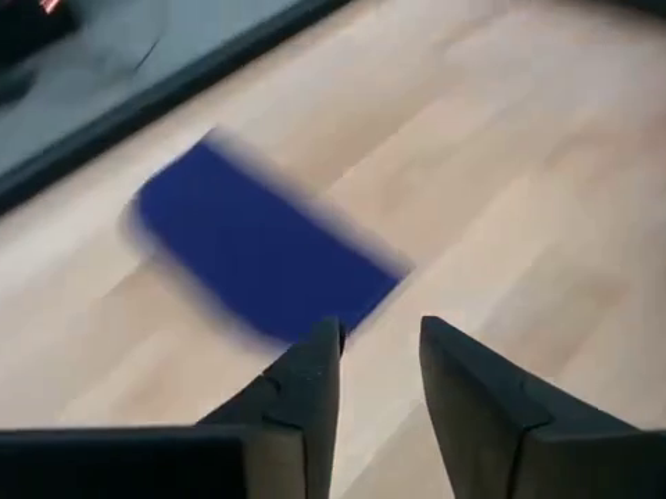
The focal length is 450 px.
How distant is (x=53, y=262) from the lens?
296mm

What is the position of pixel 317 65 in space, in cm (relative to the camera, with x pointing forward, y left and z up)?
(40.0, 1.4, 16.3)

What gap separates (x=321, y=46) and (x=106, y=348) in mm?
315

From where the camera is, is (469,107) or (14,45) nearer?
(469,107)

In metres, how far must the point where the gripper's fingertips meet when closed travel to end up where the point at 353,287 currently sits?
0.163

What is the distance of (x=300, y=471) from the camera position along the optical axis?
0.186 ft

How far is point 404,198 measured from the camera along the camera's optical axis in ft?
1.018

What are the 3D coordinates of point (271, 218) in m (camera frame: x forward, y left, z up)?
(0.304, 0.042, 0.021)

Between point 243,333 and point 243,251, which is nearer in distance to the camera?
point 243,333

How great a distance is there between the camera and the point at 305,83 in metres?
0.386

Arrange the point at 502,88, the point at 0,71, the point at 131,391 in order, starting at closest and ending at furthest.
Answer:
the point at 131,391, the point at 502,88, the point at 0,71

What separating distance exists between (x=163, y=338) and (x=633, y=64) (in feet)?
1.398

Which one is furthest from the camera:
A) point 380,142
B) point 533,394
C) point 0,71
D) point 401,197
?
point 0,71

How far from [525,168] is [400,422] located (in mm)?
200

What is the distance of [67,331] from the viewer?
0.879 feet

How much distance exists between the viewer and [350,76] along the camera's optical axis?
388 mm

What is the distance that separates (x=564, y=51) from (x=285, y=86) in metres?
0.246

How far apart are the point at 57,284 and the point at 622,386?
33.7 centimetres

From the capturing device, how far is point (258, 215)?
0.306m

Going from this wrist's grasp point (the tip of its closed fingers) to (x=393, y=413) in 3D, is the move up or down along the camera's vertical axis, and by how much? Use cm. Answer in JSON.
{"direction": "down", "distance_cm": 6.5}

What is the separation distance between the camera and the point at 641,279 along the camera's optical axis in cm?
26.6

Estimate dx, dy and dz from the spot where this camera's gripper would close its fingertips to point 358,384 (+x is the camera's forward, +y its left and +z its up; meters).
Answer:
(0.131, -0.003, -0.053)

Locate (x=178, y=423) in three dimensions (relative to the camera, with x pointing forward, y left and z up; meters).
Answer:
(0.234, 0.081, -0.092)

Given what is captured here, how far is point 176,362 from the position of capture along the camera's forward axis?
0.831ft

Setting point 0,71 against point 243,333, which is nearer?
point 243,333

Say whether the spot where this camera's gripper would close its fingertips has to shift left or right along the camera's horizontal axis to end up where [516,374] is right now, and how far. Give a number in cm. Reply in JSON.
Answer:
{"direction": "right", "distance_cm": 2.0}

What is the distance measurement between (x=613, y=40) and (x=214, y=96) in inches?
14.00
